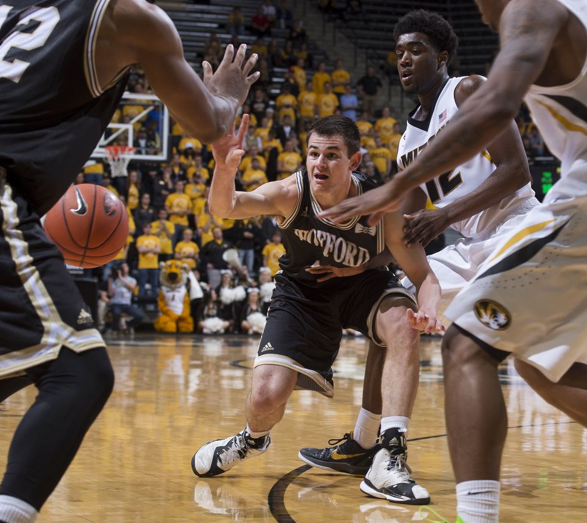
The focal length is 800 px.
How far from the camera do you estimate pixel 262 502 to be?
140 inches

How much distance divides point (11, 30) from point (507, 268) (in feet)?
5.47

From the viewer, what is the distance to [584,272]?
2496 millimetres

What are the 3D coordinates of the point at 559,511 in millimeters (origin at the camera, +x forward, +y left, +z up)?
(3490, -1158, -1089)

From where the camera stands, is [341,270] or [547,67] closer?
[547,67]

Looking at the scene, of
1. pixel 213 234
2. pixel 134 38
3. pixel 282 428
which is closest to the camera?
pixel 134 38

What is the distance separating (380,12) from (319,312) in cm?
2112

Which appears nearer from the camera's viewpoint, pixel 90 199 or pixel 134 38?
pixel 134 38

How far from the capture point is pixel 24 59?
2287mm

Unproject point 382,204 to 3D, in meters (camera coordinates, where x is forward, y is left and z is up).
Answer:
(2.42, -0.27, 0.17)

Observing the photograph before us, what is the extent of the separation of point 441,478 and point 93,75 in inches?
109

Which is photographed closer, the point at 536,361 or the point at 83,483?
the point at 536,361

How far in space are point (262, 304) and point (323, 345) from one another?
1025cm

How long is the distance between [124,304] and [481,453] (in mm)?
11628

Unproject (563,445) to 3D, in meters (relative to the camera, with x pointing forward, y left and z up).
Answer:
(4.97, -1.68, -1.14)

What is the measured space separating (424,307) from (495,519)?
4.90 feet

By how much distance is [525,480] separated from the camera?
4.04 m

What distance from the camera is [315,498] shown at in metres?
3.68

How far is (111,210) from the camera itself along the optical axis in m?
4.25

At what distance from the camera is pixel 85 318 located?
227 cm

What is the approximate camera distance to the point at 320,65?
1988 cm

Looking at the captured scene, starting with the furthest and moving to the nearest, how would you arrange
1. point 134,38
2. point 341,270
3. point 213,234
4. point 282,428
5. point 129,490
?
point 213,234 → point 282,428 → point 341,270 → point 129,490 → point 134,38

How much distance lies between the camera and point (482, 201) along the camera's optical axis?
3.87 meters
